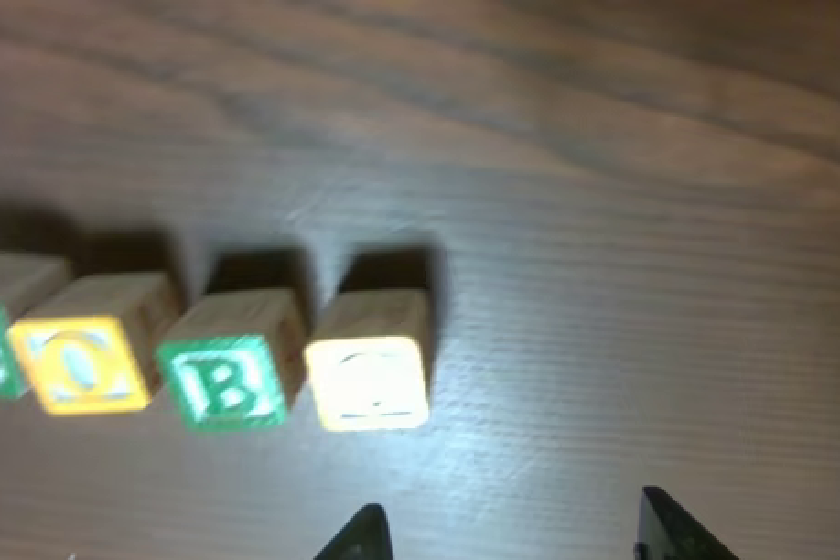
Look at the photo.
Prompt: Tap the yellow block at x=74, y=350 on its left side, camera view. Does the yellow block at x=74, y=350 end up closer or farther, relative to the cube at x=229, y=350?
Options: closer | farther
Response: closer

Prompt: If a tape measure were stretched from the yellow block at x=74, y=350 to the cube at x=229, y=350, which way would it unroll in the image, left or right?
Options: right | left
Response: right

